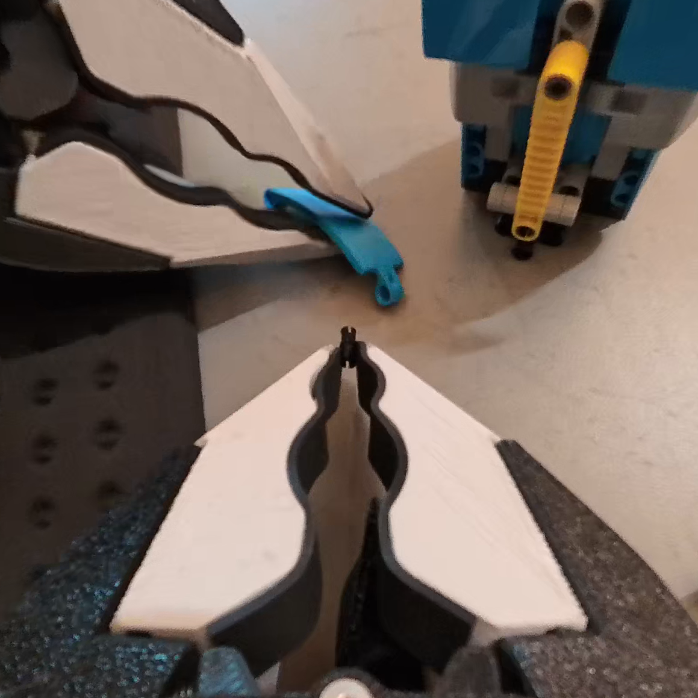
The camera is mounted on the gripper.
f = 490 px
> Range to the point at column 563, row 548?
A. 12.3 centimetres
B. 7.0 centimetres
B
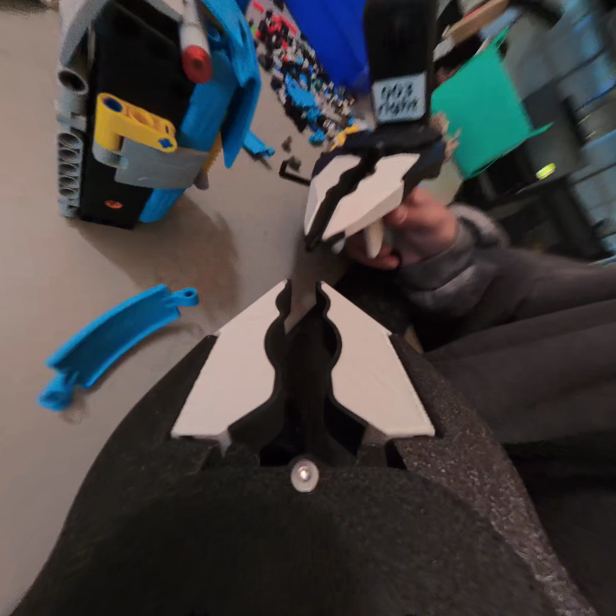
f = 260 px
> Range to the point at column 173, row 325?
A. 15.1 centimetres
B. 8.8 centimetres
A
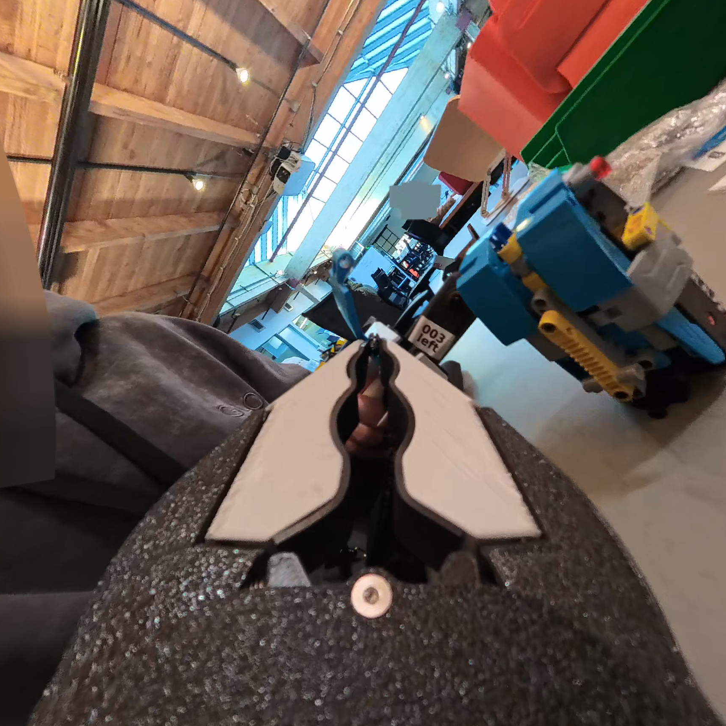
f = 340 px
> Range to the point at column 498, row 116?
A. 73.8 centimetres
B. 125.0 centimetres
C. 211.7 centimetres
A
